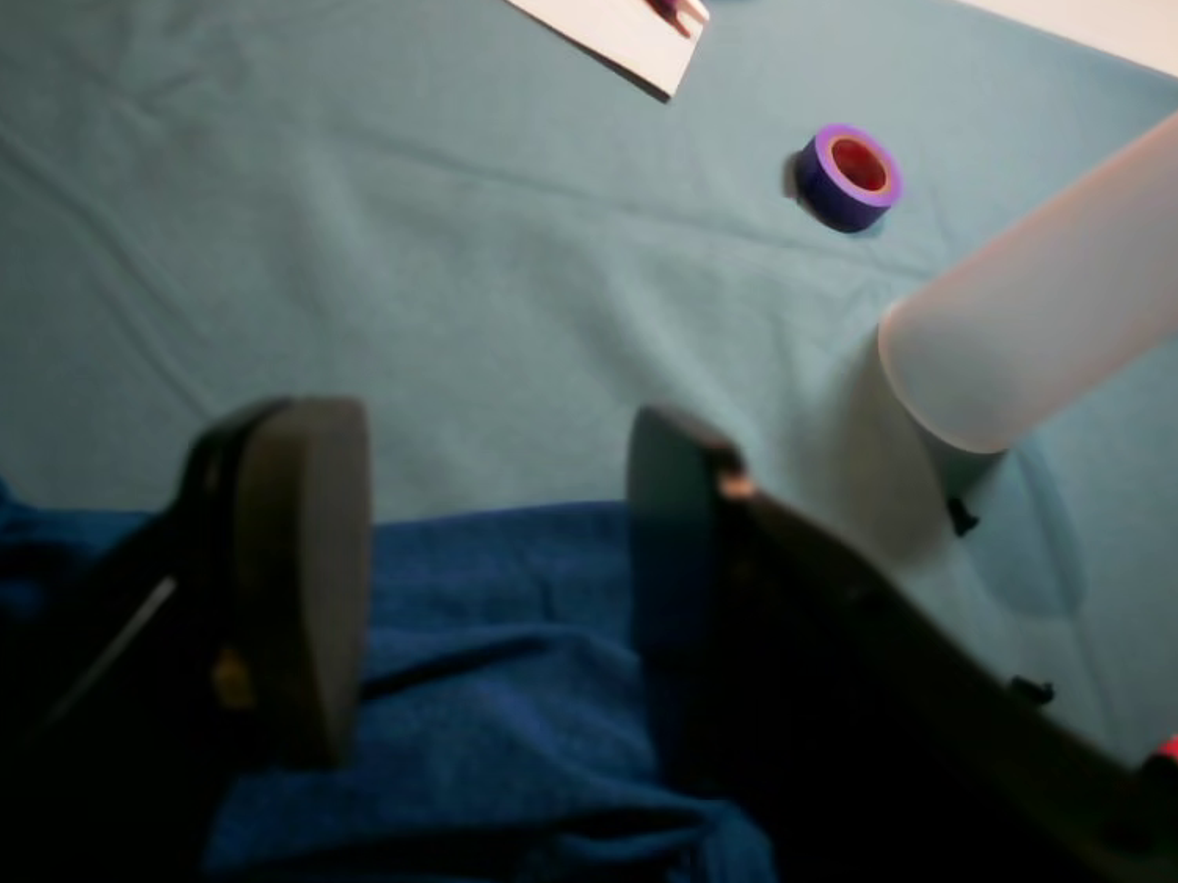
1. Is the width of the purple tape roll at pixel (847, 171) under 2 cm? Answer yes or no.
No
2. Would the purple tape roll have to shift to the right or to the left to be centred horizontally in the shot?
Left
